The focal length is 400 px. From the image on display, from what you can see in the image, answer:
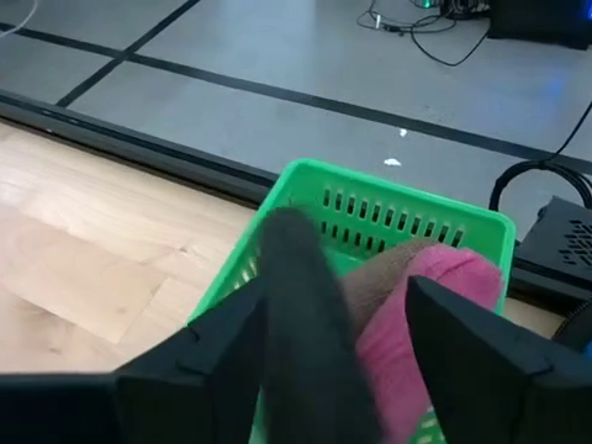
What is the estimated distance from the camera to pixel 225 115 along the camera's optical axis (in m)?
1.668

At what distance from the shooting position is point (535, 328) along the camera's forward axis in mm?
205

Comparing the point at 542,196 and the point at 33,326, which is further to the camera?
the point at 542,196

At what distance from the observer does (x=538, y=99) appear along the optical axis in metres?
1.616

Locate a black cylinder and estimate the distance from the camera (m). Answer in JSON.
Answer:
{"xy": [308, 296], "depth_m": 0.133}

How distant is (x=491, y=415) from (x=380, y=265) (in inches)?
4.69

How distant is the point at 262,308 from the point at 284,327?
37mm

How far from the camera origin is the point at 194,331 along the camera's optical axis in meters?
0.072

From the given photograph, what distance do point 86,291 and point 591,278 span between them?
0.273 m

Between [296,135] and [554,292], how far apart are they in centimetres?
142.5

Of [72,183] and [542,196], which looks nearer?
[72,183]

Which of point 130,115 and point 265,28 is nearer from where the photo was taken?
point 130,115

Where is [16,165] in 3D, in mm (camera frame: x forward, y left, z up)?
(302, 213, 43)

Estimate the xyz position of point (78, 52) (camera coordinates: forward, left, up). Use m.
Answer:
(2.051, 1.125, 0.876)

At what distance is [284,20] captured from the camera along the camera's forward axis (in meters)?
2.128

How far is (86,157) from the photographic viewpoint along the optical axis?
30.3cm

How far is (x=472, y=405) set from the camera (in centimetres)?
7.2

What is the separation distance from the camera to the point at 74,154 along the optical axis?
1.002 ft
